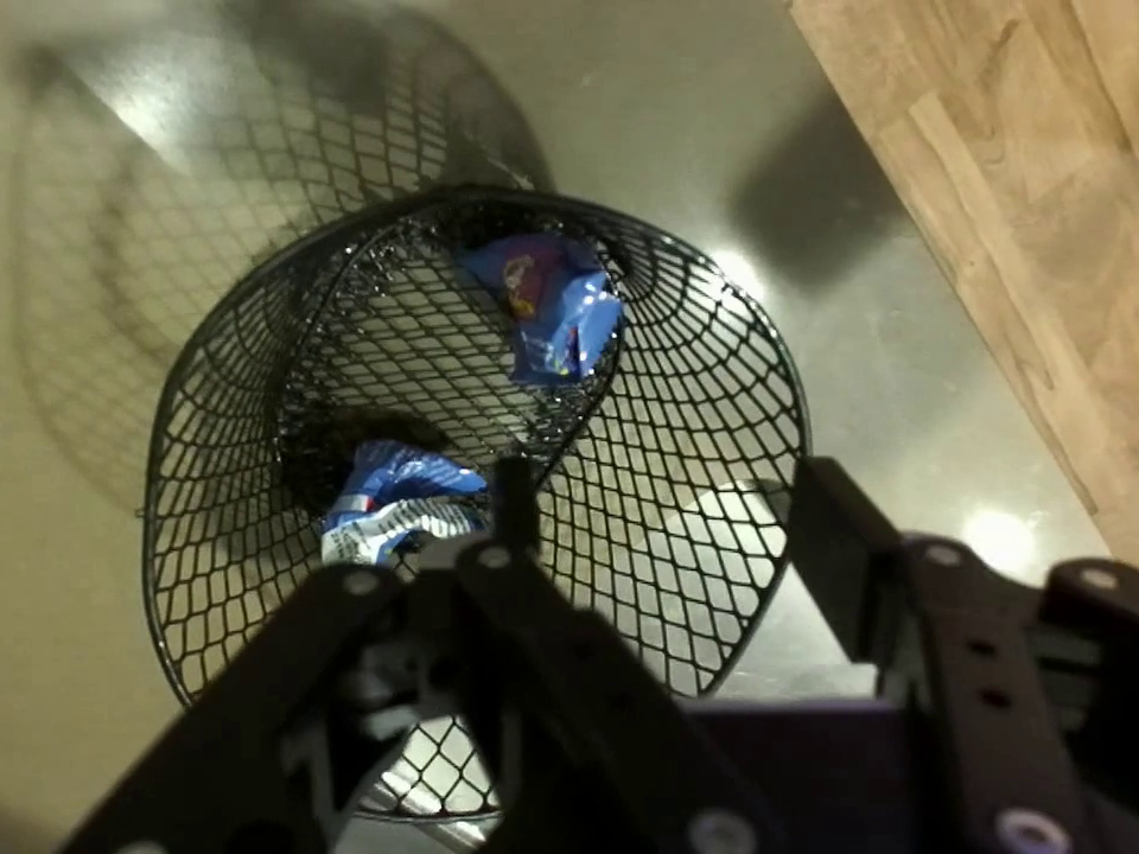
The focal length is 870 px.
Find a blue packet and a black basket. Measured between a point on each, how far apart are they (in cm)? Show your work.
Blue packet: at (540, 274), depth ~ 28.4 cm
Black basket: at (350, 351), depth ~ 30.7 cm
Difference across the image ~ 7.0 cm
Depth difference = 30.7 - 28.4 = 2.3 cm
Straight-line distance = sqrt(difference across the image**2 + depth difference**2) = sqrt(7.0**2 + 2.3**2) = 7.4 cm
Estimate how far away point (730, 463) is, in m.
0.337
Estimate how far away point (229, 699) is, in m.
0.095
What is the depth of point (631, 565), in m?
0.361
